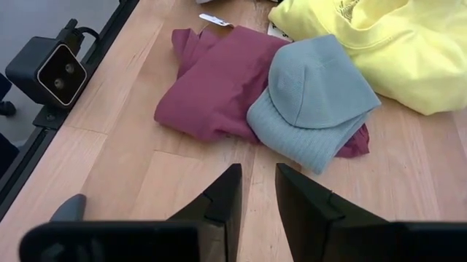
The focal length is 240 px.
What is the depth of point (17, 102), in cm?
114.5
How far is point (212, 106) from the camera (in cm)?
21.1
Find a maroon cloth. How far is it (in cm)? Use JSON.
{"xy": [220, 86], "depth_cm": 22.3}
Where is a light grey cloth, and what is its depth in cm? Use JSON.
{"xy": [307, 115], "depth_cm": 21.0}
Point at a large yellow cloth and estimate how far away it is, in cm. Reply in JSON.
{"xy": [401, 36], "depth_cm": 24.9}
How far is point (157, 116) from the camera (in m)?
0.220
